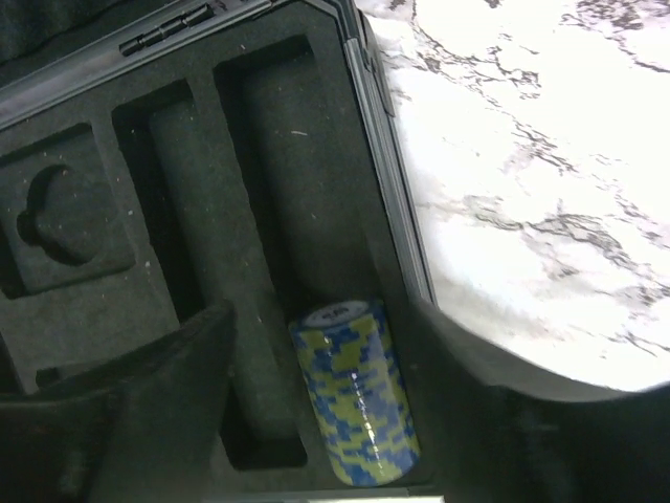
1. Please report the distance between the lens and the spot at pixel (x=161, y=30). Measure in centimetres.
Around 16 centimetres.
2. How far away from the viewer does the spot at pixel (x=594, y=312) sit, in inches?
Around 7 inches.
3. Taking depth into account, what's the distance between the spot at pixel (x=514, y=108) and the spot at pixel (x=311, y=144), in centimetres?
Around 9 centimetres.
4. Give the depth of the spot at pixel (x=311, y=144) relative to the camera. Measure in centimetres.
Around 17 centimetres.
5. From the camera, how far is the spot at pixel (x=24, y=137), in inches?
Around 7 inches.
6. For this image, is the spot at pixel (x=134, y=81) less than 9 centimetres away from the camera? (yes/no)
No.
